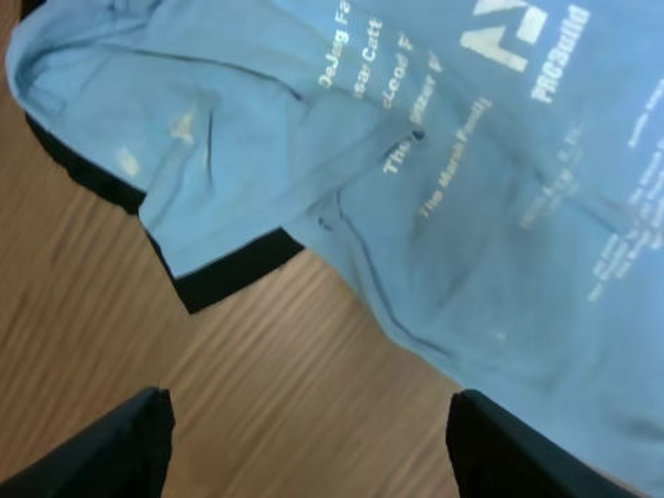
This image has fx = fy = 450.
### Tell me the distance from the camera to the spot at 105,269. [m] Leave out the unit.
0.301

### Does the spot at 321,148 lie beyond 0.1 meters of the camera? (yes/no)
Yes.

### For this image, is the spot at 256,407 less than 0.5 meters away from the camera? (yes/no)
Yes.

